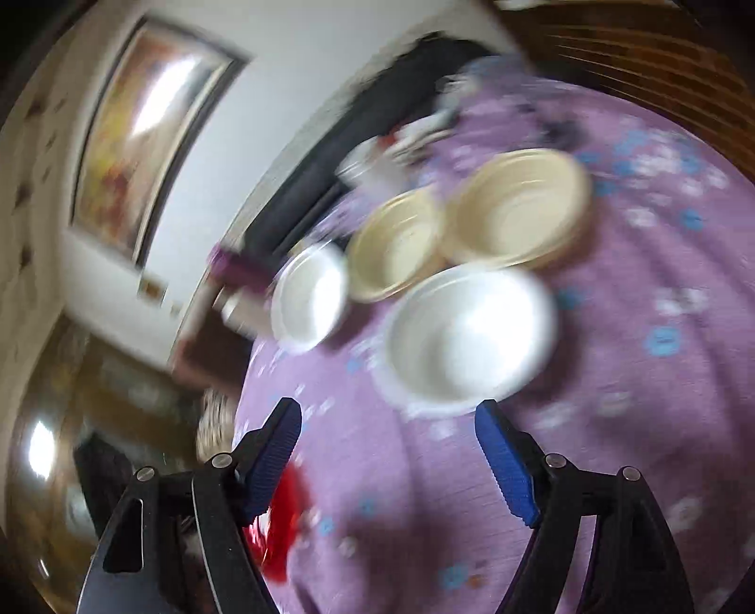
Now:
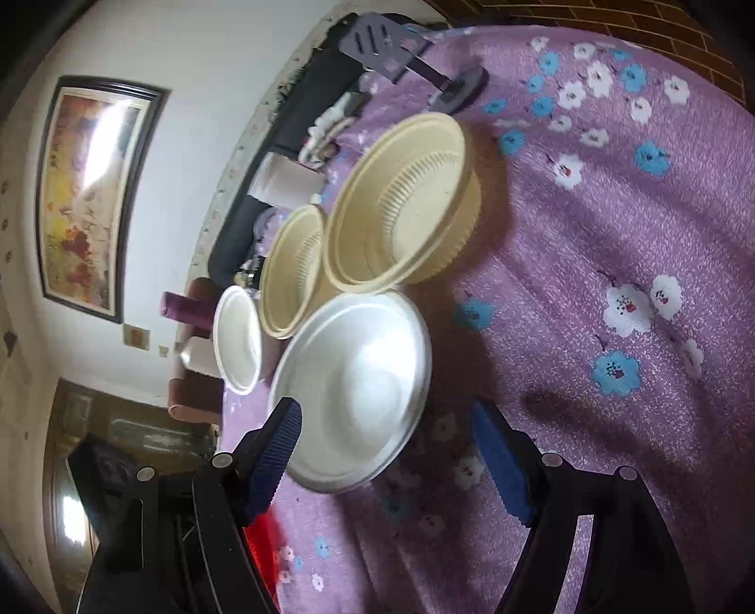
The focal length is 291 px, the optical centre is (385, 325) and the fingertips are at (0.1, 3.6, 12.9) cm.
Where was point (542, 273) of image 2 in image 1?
[622, 280]
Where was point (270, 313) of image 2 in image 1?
[359, 276]
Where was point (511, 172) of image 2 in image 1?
[600, 209]
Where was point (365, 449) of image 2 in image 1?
[456, 395]
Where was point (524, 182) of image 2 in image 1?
[611, 218]
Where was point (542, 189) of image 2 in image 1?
[624, 225]
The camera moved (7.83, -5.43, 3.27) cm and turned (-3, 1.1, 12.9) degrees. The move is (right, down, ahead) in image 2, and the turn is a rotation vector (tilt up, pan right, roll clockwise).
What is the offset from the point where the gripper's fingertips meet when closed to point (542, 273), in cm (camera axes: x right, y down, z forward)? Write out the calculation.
In image 1: (622, 280)
Lens distortion: too large to triangulate
Estimated depth ≈ 12.7 cm
Right of the camera ≈ 7.8 cm
Down from the camera ≈ -2.5 cm
Offset = (right, down, depth) - fingertips = (7.8, -2.5, 12.7) - (0.1, 3.6, 12.9) = (7.7, -6.1, -0.2) cm
Between the fingers? no
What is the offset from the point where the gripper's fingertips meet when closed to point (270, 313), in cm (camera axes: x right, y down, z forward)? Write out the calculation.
In image 1: (359, 276)
Lens distortion: too large to triangulate
Estimated depth ≈ 32.4 cm
Right of the camera ≈ -13.5 cm
Down from the camera ≈ -1.4 cm
Offset = (right, down, depth) - fingertips = (-13.5, -1.4, 32.4) - (0.1, 3.6, 12.9) = (-13.6, -5.0, 19.5) cm
Between the fingers? no
